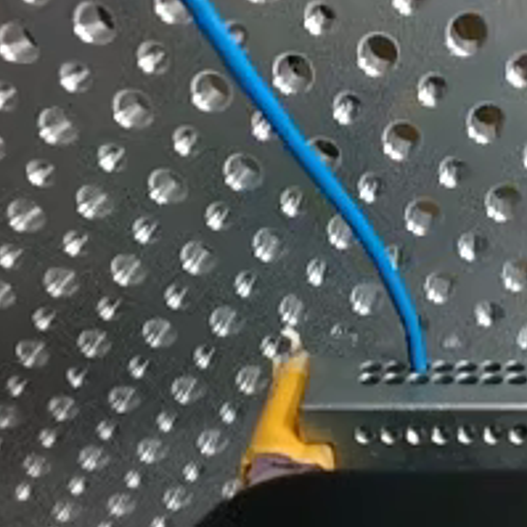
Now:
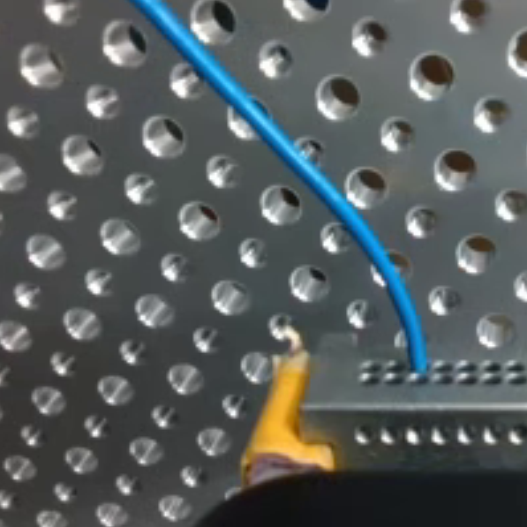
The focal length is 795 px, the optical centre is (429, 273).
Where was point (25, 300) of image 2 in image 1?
[7, 260]
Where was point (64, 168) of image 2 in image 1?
[43, 139]
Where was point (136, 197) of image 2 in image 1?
[110, 165]
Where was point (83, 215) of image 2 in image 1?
[62, 182]
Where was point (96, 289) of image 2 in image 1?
[74, 250]
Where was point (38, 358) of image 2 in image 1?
[21, 314]
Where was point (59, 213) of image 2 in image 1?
[37, 179]
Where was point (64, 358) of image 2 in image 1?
[46, 314]
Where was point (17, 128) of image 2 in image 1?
out of view
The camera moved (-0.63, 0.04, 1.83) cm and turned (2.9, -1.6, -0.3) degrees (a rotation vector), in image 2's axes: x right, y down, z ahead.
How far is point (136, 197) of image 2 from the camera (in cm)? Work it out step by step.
In image 1: (110, 165)
Lens distortion: small
Without the rotation = (110, 165) rotated by (-2.9, 1.6, 0.3) degrees = (138, 205)
Parallax in y = 205 - 197 = 8 px, too small to triangulate
Depth ~ 18.0 cm
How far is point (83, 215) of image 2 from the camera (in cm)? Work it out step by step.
In image 1: (62, 182)
Lens distortion: small
Without the rotation = (62, 182) rotated by (-2.9, 1.6, 0.3) degrees = (91, 222)
Parallax in x = 91 - 83 = 8 px, too small to triangulate
Depth ~ 18.4 cm
